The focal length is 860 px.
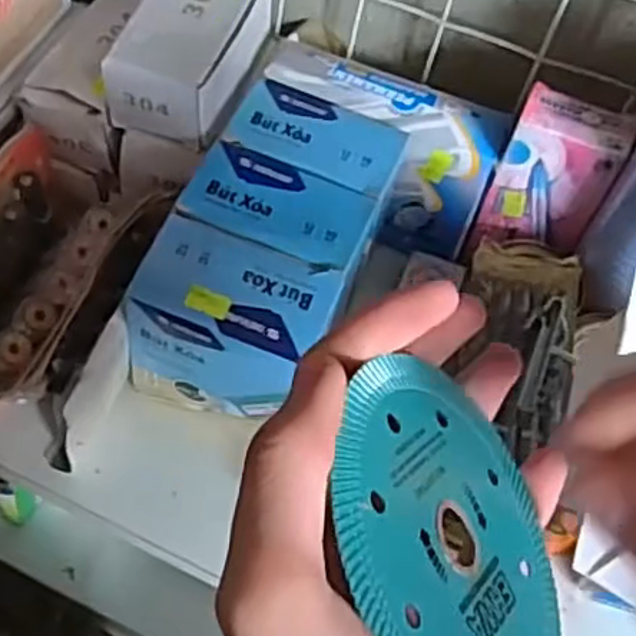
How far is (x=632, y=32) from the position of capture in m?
0.482

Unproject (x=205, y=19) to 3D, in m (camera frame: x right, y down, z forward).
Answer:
(-0.061, -0.163, 0.454)

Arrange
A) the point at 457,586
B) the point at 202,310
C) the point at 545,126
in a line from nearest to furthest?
the point at 457,586
the point at 202,310
the point at 545,126

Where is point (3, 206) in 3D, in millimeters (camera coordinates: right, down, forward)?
(-174, -62, 461)

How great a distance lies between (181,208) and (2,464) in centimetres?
17.1

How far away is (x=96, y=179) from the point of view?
51.1 cm

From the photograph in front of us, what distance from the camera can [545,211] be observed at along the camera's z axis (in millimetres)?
497

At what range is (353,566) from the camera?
200 mm

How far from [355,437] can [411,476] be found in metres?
0.023

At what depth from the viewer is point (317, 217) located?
43.7 centimetres

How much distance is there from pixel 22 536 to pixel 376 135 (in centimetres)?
49.2

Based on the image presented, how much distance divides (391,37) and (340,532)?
1.357 feet

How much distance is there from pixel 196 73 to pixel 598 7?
0.228 meters

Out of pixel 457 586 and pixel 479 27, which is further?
pixel 479 27

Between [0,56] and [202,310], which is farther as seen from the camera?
[0,56]

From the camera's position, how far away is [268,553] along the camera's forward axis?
0.604 ft

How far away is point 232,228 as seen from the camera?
16.69 inches

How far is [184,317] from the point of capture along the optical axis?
40.0cm

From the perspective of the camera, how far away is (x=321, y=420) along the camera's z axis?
202 millimetres

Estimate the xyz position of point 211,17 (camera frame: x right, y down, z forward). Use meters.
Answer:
(-0.058, -0.164, 0.456)

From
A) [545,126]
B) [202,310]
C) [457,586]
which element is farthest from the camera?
[545,126]

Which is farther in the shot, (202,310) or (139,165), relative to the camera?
(139,165)

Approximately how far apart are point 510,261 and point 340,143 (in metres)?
0.115
